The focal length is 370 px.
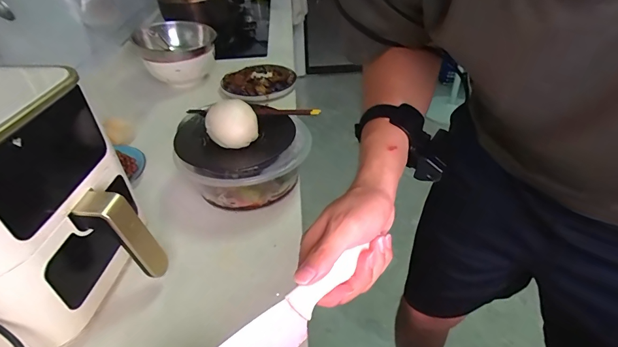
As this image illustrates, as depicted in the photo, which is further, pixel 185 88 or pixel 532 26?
pixel 185 88

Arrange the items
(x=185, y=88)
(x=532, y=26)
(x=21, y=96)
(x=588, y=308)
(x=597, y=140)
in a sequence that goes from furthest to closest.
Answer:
(x=185, y=88)
(x=21, y=96)
(x=588, y=308)
(x=597, y=140)
(x=532, y=26)

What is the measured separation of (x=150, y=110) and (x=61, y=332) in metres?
0.707

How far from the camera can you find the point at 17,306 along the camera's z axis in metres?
0.383

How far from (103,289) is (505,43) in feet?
1.699

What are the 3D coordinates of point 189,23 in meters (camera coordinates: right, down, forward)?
(-0.387, -0.486, 1.190)

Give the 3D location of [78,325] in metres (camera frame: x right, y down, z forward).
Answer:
(-0.276, 0.182, 0.441)

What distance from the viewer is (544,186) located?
1.505 feet

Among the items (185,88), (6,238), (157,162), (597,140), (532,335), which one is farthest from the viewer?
(532,335)

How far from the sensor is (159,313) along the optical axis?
0.507 m

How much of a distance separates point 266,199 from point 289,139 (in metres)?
0.109

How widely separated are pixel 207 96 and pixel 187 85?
0.300 ft

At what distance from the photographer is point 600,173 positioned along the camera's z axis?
1.045ft

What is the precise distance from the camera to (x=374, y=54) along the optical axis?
1.447 feet

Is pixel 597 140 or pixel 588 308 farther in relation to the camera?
pixel 588 308

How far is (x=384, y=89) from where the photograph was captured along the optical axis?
0.446 metres

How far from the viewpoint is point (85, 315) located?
0.446 meters

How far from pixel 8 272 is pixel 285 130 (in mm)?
422

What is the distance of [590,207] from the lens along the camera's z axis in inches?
16.46

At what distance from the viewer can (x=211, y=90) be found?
116.3 cm

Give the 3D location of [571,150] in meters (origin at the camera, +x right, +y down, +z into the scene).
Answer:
(0.218, -0.019, 0.307)

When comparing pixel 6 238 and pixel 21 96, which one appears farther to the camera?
pixel 21 96

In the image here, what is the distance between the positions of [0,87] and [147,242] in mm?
313
